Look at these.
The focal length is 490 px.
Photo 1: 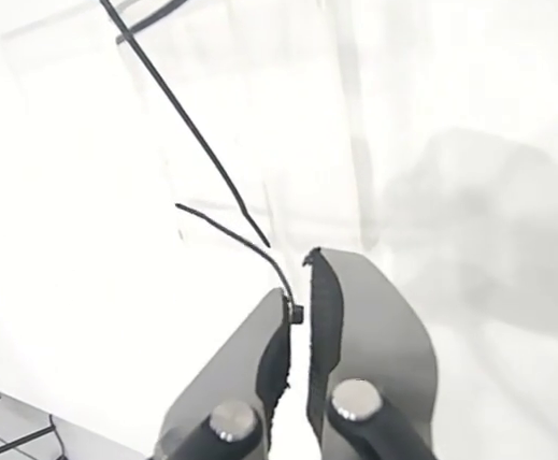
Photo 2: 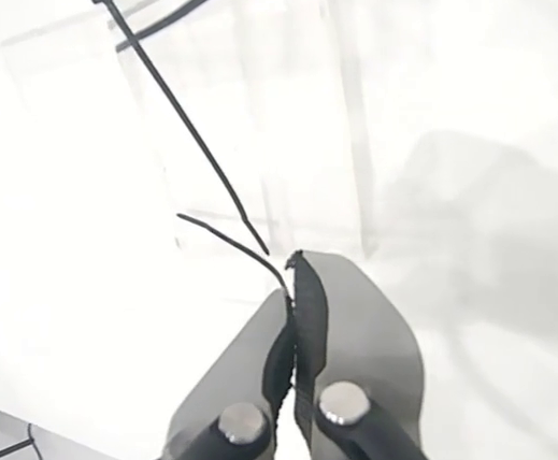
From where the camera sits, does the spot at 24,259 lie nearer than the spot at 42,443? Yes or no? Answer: Yes.
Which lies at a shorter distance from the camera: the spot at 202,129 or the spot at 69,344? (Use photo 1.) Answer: spot at 202,129
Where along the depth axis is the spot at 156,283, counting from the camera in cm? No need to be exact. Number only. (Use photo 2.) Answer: 24
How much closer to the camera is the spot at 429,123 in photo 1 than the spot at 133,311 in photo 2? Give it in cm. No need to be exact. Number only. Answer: 13
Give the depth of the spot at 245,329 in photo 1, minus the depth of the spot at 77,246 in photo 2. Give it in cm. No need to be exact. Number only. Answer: -16
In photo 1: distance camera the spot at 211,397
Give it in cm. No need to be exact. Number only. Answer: 9
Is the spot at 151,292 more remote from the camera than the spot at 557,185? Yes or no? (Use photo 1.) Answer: Yes.
